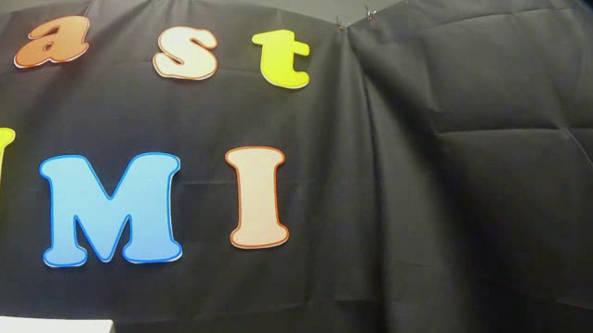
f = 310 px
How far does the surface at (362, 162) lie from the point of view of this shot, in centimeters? 87.4 cm
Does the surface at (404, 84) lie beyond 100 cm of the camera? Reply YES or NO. NO
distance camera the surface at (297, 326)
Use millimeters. 730 mm
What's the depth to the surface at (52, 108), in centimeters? 55.4 cm
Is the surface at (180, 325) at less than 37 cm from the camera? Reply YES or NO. NO
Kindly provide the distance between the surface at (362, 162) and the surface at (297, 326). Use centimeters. 57.4 cm
